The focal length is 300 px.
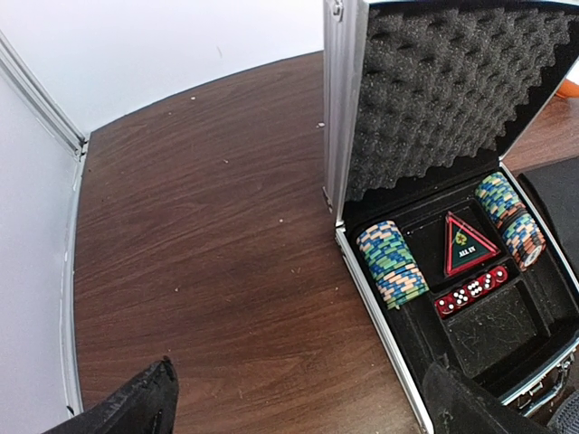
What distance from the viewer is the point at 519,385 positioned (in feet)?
0.60

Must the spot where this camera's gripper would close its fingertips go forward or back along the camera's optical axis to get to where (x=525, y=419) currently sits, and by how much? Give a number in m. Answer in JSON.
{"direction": "back", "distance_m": 0.045}

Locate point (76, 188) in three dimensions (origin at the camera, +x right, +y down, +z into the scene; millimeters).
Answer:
(-353, -59, 394)

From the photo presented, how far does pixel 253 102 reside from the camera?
1.324 ft

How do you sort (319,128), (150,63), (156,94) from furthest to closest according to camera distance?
(156,94) > (150,63) > (319,128)

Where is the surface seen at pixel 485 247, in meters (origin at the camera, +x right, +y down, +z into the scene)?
(0.185, 0.021, 0.261)

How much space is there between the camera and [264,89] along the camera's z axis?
0.41 m

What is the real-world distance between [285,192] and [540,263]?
28.7 centimetres

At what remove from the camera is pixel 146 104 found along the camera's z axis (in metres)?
0.45

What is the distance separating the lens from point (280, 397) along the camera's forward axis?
23.5cm

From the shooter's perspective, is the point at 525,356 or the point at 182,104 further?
the point at 182,104

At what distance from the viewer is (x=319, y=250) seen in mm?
294

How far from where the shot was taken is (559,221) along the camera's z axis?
0.26 m

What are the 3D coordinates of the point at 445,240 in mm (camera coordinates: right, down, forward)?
(145, 15, 275)

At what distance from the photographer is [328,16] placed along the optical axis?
10.2 centimetres

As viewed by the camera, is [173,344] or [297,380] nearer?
[297,380]

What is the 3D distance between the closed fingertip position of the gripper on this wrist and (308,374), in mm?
167

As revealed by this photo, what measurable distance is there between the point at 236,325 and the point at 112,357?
0.15 meters

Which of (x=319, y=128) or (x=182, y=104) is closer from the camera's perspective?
(x=319, y=128)

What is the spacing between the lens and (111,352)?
0.27 meters

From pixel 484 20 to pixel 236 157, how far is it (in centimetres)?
30.1

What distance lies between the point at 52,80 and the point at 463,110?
555 millimetres

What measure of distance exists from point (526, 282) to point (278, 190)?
0.28 metres

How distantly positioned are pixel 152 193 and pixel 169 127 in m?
0.12

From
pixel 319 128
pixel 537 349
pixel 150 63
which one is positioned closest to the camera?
pixel 537 349

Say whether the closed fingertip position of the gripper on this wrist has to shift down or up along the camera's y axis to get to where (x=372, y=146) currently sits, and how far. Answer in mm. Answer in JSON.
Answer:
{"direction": "up", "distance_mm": 104}

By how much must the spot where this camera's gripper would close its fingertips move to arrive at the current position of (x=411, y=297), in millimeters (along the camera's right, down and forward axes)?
(88, 5, 130)
